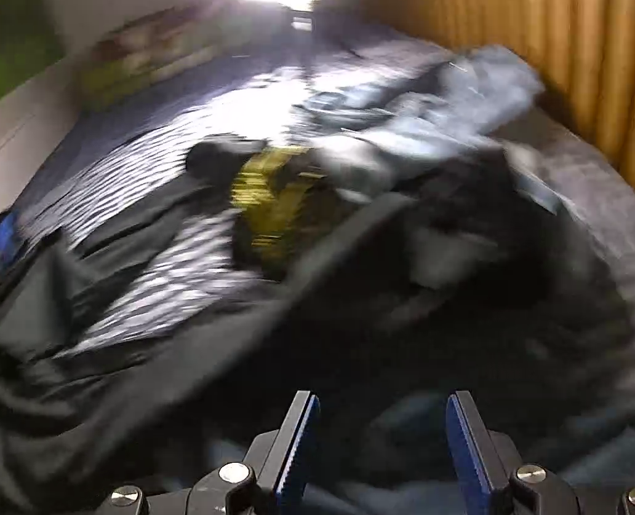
Distance to the point at (187,311) exceeds distance to the point at (420,415) by how much? Give it in centimetres. Round it. 16 cm
Which is closer to where the photo was taken from, the point at (481,239) or the point at (532,455)? The point at (532,455)
Tell me whether the point at (480,238) is closer to the camera than the point at (346,166). Yep
The point at (79,487) — depth? Give it in centimetres. Round it. 23 cm
